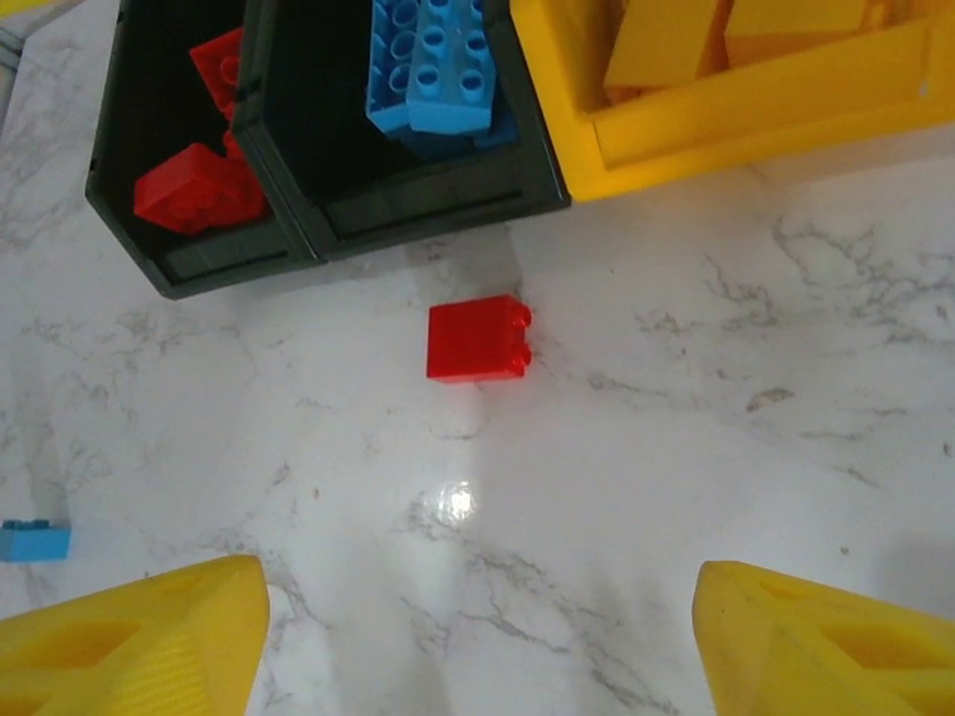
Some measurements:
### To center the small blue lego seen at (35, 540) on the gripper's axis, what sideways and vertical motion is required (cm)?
Move 27.7 centimeters left and 17.9 centimeters down.

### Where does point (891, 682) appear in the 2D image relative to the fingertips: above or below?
Point (891, 682) appears below the fingertips in the 2D image.

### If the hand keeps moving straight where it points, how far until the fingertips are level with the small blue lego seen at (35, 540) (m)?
Approx. 0.210 meters.

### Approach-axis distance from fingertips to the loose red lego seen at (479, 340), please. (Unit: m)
Roughly 0.149 meters.

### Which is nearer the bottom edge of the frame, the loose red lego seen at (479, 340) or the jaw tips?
The jaw tips are nearer the bottom of the frame than the loose red lego seen at (479, 340).

